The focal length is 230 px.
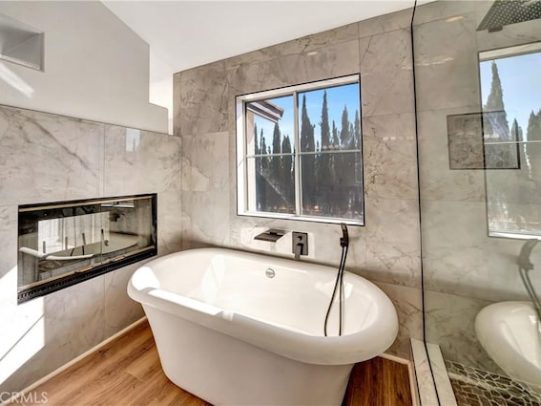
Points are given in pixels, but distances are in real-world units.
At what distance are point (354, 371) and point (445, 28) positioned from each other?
225cm

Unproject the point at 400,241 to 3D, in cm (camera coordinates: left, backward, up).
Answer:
(-90, -158, -26)

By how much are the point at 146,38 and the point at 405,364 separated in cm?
339

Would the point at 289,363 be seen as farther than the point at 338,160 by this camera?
No

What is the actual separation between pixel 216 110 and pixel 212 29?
2.10ft

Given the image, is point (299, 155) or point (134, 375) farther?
point (299, 155)

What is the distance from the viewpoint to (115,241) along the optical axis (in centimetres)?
193

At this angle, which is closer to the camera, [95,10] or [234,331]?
[234,331]

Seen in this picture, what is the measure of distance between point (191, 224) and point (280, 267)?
114 centimetres

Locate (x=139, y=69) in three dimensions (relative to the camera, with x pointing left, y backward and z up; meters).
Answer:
(1.20, -2.08, 1.22)

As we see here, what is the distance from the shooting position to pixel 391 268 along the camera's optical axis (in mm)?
1605

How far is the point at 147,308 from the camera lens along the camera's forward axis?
134 centimetres

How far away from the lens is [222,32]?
73.7 inches

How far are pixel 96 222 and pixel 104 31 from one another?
5.04ft

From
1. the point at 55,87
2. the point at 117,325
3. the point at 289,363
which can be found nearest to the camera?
the point at 289,363

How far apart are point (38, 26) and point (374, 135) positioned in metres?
2.35

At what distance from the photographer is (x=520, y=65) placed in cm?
96

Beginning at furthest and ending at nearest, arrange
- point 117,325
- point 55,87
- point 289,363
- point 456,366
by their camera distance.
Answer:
1. point 117,325
2. point 55,87
3. point 456,366
4. point 289,363

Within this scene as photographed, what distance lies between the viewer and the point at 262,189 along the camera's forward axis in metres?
2.26

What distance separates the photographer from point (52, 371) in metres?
1.48

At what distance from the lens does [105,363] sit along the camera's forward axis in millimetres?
1570

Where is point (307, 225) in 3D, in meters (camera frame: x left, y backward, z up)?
(-0.30, -1.85, -0.19)

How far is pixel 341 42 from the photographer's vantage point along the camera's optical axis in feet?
5.64
